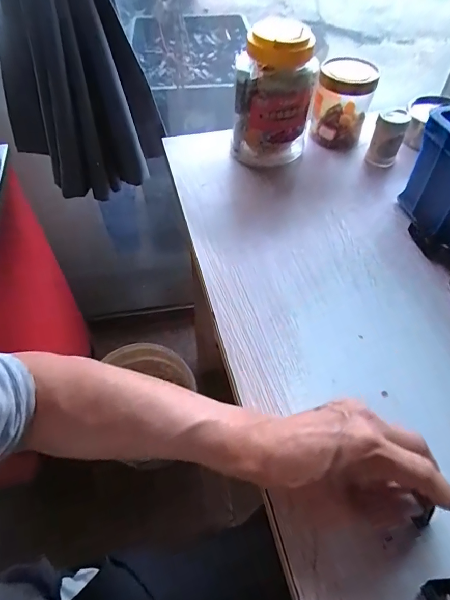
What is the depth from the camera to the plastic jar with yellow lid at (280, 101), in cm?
57.1
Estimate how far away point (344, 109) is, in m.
0.586
